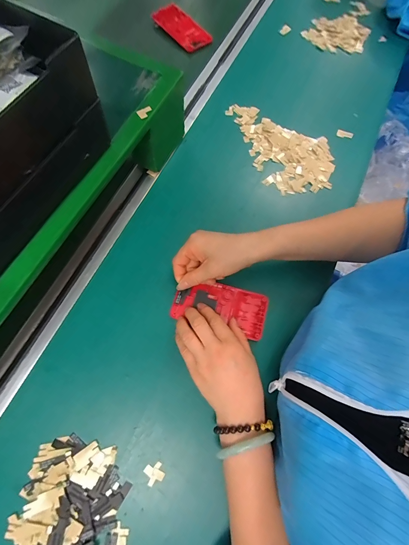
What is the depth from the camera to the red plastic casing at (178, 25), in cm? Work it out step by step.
Edge pixels: (160, 8), (203, 47)
Physical size parallel to the image plane ≈ 11.8 cm
Apparent size = √((203 - 160)² + (47 - 8)²) = 58 px
Focal length ≈ 270 px
Depth = focal length · physical size / apparent size = 270 · 11.8 / 58 = 54.9 cm
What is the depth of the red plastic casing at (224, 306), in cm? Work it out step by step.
Edge pixels: (175, 294), (265, 319)
Physical size parallel to the image plane ≈ 12.5 cm
Apparent size = √((265 - 175)² + (319 - 294)²) = 93 px
Depth = focal length · physical size / apparent size = 270 · 12.5 / 93 = 36.3 cm
